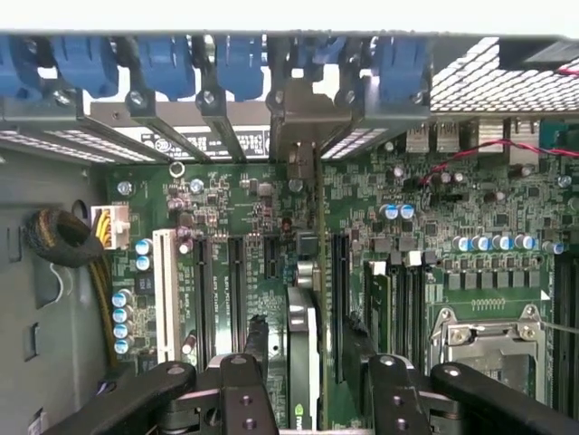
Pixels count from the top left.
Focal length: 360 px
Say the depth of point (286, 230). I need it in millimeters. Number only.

213

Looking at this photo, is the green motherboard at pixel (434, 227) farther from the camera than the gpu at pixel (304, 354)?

Yep.

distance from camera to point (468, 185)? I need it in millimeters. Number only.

219

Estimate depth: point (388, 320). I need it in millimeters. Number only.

195

